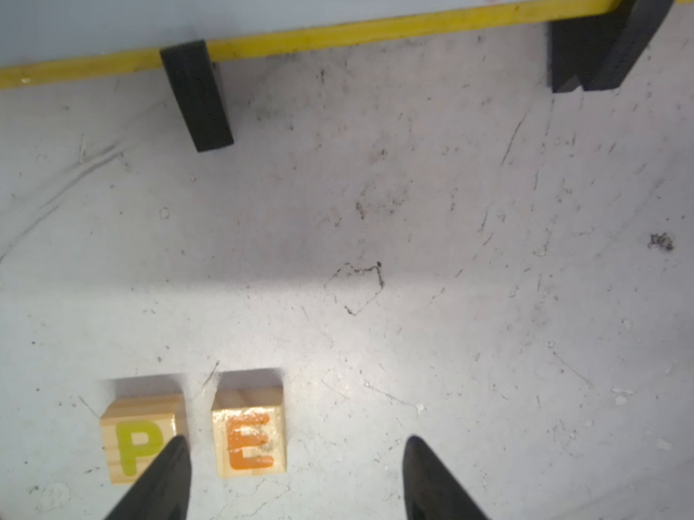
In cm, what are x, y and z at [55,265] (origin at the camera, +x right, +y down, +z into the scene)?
(-11.8, 0.2, 13.0)

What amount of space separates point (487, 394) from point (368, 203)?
4.02 inches

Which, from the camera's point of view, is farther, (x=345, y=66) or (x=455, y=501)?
(x=345, y=66)

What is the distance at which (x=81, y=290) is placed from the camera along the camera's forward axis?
133 millimetres

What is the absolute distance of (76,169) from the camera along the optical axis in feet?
0.41

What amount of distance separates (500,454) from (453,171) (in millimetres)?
130

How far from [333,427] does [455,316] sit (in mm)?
73

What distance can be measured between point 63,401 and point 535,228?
0.22 m

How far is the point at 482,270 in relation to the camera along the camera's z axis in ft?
0.54

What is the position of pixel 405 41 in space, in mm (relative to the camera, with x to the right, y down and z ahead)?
(22, -79, 140)

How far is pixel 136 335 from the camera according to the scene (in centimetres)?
14.1

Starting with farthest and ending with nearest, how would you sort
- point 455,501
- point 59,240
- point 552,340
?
point 552,340, point 59,240, point 455,501

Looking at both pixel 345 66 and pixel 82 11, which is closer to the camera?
pixel 82 11

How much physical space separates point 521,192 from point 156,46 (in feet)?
0.48

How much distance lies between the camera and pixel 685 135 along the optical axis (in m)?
0.17

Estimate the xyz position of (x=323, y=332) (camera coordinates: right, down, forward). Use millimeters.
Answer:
(-11, 30, 156)

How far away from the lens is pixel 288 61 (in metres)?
0.13

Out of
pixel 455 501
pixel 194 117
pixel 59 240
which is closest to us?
pixel 455 501

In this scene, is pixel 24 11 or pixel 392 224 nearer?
pixel 24 11

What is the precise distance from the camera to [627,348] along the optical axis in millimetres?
186

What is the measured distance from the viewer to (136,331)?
0.14 meters

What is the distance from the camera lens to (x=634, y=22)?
0.391 ft

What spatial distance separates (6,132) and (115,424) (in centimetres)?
11.4
